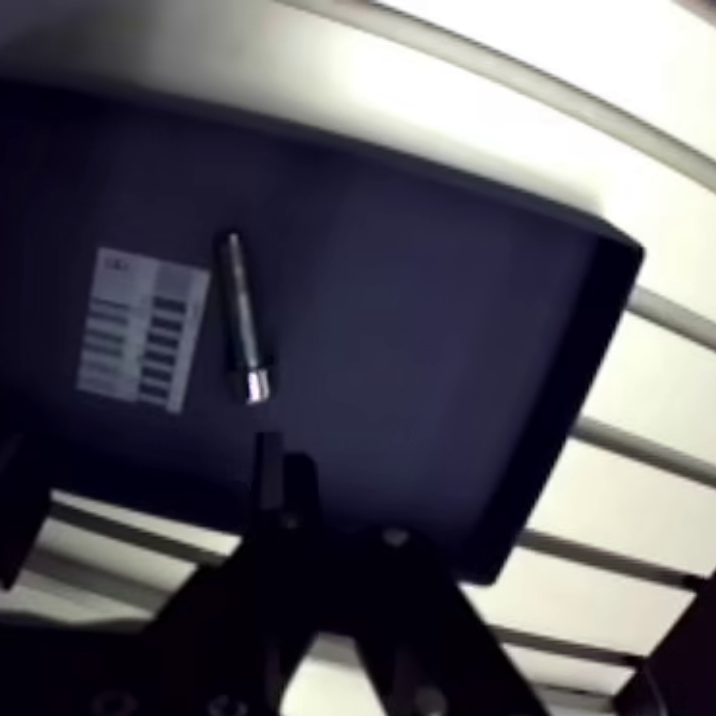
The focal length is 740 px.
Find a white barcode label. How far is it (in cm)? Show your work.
Location: (145, 290)
Opposite edges: (87, 319), (195, 342)
Size in the image = √((195 - 87)² + (342 - 319)²) = 110 px
Actual size ≈ 3.5 cm
Distance from the camera = focal length × actual size / size in the image = 740 × 3.5 / 110 = 23.5 cm
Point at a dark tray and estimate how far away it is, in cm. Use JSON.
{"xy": [442, 286], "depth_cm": 22.1}
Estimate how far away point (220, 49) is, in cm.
19.9
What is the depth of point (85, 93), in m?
0.182
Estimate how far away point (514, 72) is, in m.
0.202
